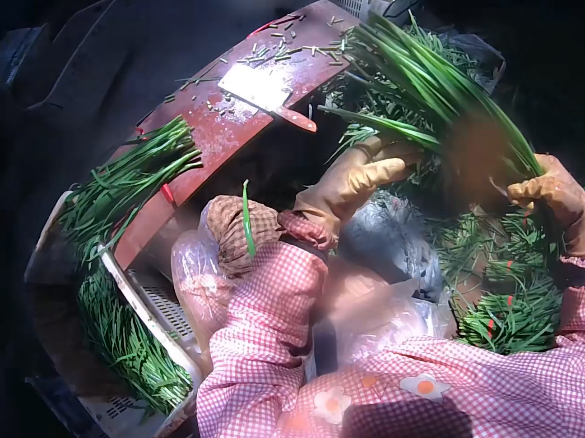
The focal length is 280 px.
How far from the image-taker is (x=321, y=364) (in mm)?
332

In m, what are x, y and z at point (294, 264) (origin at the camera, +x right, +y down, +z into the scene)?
(0.002, 0.052, 0.318)

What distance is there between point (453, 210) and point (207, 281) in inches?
31.58

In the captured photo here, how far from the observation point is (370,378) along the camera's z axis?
9.15 inches

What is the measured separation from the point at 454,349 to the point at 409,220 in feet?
1.833

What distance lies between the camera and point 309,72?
0.612 meters

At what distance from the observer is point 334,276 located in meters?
0.447

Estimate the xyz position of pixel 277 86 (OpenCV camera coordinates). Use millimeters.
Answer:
(-47, -316, 612)

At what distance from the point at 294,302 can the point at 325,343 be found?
0.276 ft

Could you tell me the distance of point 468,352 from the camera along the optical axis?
0.819 feet

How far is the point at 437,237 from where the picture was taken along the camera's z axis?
0.823 m

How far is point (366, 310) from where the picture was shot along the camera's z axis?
0.380 m

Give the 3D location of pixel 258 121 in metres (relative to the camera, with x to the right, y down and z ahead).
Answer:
(-0.083, -0.220, 0.603)

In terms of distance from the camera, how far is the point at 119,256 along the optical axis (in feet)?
1.867

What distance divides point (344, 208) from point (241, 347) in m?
0.211

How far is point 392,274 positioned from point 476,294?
44.8 cm

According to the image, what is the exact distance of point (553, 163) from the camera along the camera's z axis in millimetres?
214

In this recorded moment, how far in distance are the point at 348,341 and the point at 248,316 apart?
0.469 ft
